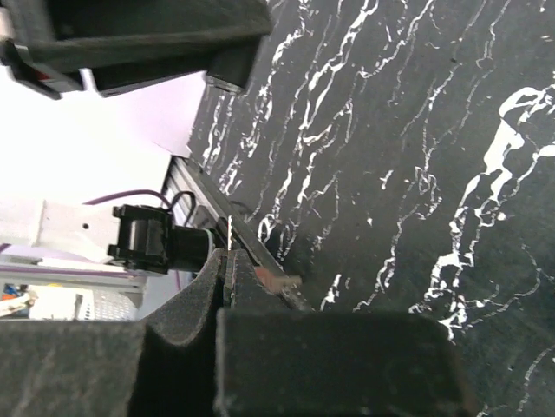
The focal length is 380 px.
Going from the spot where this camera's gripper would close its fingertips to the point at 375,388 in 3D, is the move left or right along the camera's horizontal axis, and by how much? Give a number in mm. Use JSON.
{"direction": "right", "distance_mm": 27}

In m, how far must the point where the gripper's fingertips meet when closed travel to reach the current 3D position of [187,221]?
0.504

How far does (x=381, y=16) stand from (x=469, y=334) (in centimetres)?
26.6

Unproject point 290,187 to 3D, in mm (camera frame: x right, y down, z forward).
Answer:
(13, -23, 406)

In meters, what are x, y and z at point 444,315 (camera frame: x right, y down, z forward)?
(0.103, 0.066, 0.240)

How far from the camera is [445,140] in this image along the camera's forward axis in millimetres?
263

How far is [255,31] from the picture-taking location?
0.142 m

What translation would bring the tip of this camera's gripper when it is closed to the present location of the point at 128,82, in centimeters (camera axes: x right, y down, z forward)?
(-5.0, -7.8, 2.3)

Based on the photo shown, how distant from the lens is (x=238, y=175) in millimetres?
517

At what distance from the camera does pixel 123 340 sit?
0.034 m

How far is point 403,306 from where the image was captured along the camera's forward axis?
0.868 feet

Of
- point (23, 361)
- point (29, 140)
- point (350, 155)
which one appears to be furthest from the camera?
point (29, 140)

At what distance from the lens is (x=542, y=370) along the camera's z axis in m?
0.194

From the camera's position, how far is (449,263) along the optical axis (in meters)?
0.243

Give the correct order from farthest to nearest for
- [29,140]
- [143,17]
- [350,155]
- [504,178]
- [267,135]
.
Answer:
1. [29,140]
2. [267,135]
3. [350,155]
4. [504,178]
5. [143,17]

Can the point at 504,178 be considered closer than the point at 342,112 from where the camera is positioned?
Yes

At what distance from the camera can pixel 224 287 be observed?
102 millimetres

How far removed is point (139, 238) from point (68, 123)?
0.362 meters

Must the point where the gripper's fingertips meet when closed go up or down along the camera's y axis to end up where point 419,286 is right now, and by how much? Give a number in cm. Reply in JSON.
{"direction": "down", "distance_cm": 3.3}

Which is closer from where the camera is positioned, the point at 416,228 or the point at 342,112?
the point at 416,228

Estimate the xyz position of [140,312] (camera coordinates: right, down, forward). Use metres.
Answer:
(-0.297, 0.225, 0.793)

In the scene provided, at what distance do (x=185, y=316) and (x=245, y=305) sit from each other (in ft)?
0.047

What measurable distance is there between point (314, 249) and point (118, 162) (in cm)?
53.3

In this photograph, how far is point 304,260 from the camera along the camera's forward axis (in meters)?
0.363

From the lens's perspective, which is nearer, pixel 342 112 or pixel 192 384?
pixel 192 384

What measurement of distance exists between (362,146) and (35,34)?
26.2 centimetres

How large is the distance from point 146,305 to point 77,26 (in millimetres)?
726
